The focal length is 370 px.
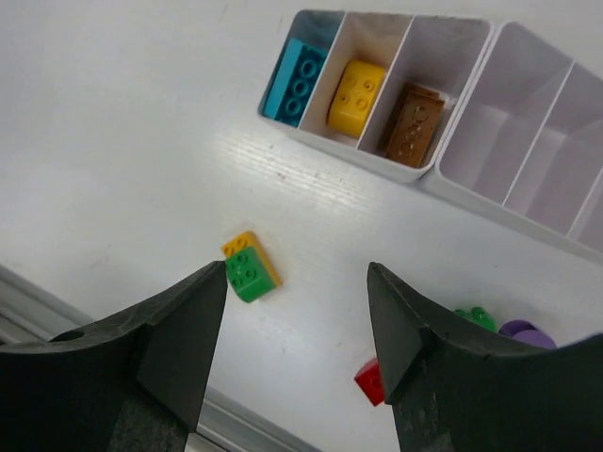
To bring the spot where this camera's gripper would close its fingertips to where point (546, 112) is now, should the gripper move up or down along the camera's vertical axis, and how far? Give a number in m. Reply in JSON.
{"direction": "up", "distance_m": 0.085}

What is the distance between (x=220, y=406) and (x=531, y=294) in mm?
332

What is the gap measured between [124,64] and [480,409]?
47.2cm

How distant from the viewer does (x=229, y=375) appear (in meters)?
0.390

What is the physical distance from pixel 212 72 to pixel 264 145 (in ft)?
0.323

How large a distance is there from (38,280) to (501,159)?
518mm

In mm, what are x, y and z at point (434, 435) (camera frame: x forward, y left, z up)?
(73, -25, -43)

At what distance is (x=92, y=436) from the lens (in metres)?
0.064

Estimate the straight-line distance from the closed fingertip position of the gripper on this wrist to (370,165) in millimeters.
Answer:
187

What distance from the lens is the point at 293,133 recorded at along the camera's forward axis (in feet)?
0.991

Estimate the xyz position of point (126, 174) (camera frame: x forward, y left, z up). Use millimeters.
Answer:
(413, 206, 55)

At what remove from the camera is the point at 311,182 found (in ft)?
1.203

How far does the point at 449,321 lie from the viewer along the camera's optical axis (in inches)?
3.39

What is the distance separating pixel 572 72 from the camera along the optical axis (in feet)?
0.719

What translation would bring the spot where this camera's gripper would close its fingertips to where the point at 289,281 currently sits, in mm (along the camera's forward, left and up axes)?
(225, 15, -39)

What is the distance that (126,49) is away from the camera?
0.409 m

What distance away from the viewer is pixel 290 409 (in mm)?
376

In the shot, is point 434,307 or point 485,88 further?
point 485,88

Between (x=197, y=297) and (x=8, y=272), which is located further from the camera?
(x=8, y=272)

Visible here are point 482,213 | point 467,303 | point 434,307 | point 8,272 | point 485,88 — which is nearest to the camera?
point 434,307

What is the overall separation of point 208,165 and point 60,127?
19.8 cm

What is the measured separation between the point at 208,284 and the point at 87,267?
14.94 inches

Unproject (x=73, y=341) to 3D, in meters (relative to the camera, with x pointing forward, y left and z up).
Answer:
(0.070, 0.045, -0.023)

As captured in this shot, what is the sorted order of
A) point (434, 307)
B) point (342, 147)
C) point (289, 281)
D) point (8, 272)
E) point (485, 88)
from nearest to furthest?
1. point (434, 307)
2. point (342, 147)
3. point (485, 88)
4. point (289, 281)
5. point (8, 272)

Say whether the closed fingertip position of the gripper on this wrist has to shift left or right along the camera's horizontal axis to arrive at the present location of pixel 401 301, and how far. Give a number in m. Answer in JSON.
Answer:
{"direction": "right", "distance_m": 0.031}

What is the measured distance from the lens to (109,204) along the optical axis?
1.373 ft

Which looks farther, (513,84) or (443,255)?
(443,255)
